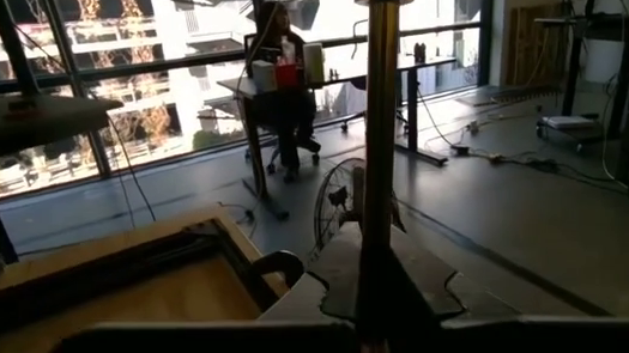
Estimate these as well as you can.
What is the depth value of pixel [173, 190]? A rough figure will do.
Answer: Looks like 295 cm.
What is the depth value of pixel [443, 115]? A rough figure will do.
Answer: Looks like 391 cm.
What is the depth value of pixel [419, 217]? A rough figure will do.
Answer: Looks like 220 cm.
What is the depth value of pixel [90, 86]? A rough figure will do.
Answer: Looks like 313 cm.
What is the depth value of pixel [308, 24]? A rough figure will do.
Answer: Looks like 367 cm.
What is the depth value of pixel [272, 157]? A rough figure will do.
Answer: Looks like 308 cm.
